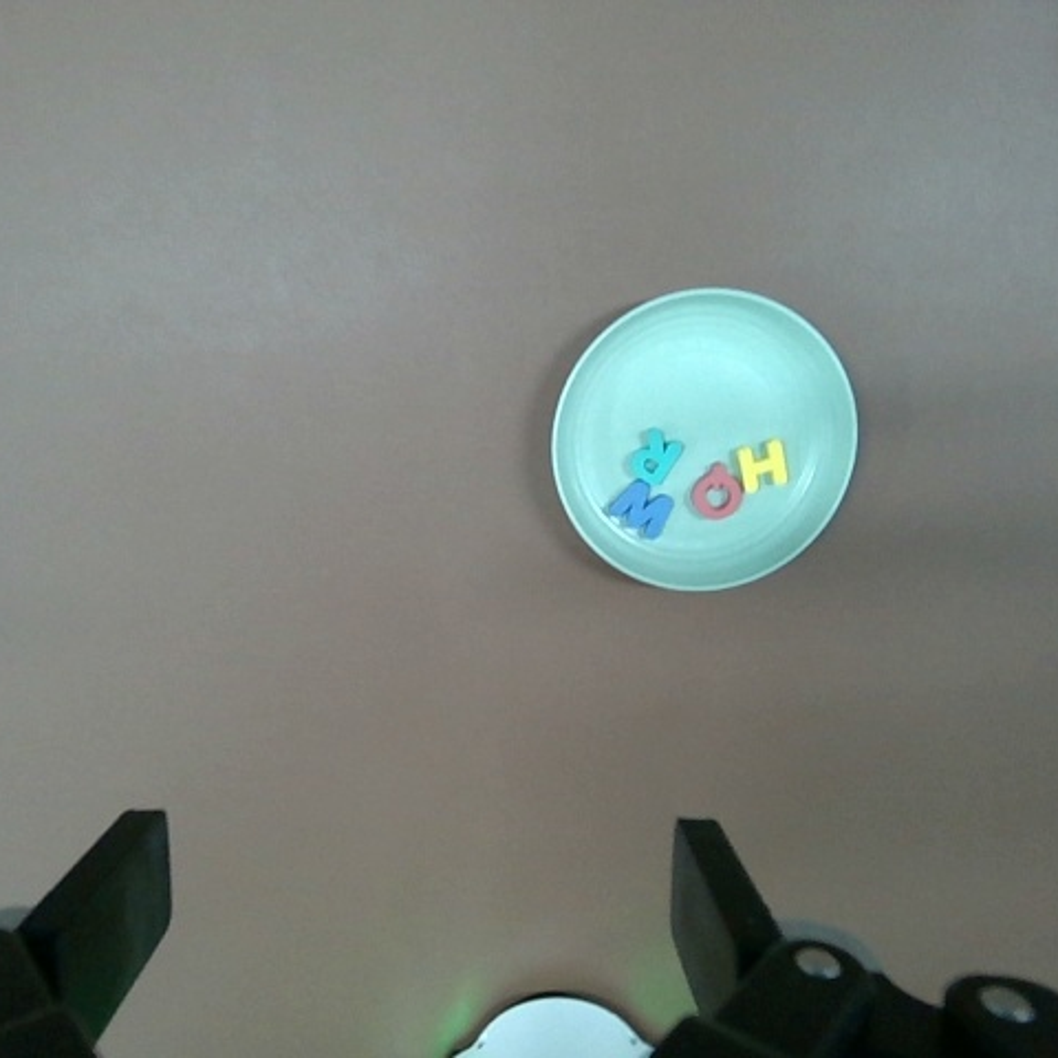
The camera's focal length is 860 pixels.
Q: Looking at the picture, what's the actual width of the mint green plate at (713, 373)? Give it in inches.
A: around 7.9 inches
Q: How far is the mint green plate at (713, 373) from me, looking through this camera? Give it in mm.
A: around 570 millimeters
